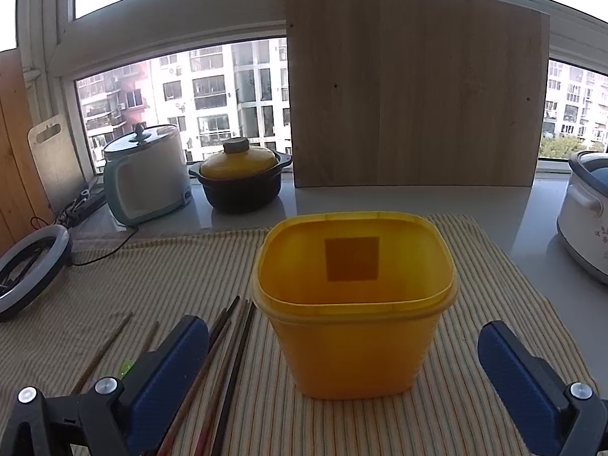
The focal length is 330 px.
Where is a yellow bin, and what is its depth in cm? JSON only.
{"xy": [354, 305], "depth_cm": 19.0}
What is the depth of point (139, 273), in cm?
42.3
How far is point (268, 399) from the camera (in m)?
0.272
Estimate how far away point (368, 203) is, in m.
0.605
